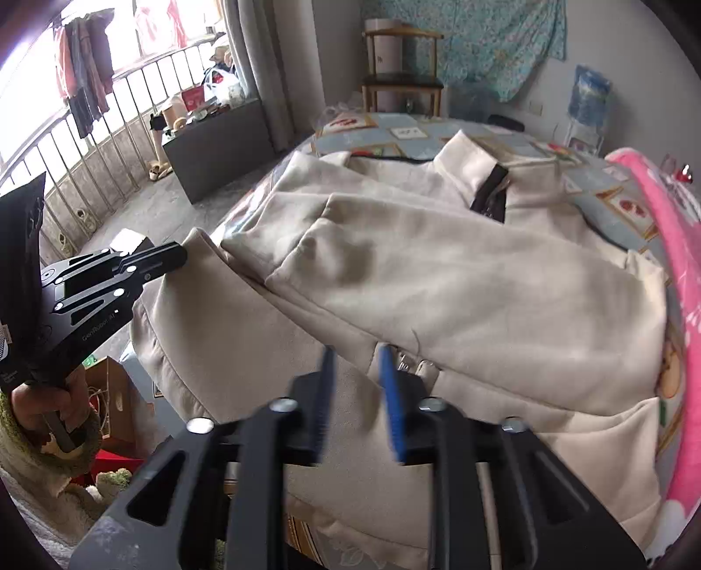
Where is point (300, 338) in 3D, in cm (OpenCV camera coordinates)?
(-3.6, 3.2, 16.5)

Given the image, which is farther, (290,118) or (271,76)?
(290,118)

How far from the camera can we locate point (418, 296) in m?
0.191

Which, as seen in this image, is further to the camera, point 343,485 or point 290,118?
point 290,118

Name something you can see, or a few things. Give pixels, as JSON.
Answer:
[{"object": "pink blanket", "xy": [675, 246]}, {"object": "zipper", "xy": [410, 366]}]

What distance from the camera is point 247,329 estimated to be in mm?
167

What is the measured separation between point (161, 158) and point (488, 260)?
2.281 meters

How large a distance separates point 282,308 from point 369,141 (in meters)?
0.338

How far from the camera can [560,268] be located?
0.192 metres

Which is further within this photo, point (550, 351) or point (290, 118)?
point (290, 118)

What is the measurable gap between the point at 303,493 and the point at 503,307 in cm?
18.2

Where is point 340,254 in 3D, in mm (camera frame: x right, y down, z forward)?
(-14, -27, 216)

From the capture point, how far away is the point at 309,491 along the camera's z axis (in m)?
0.118

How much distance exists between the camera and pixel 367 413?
0.458ft

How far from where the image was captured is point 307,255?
8.18 inches

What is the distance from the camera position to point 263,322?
170 mm

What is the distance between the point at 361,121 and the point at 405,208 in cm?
33.4

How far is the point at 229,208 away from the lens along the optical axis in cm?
113.4
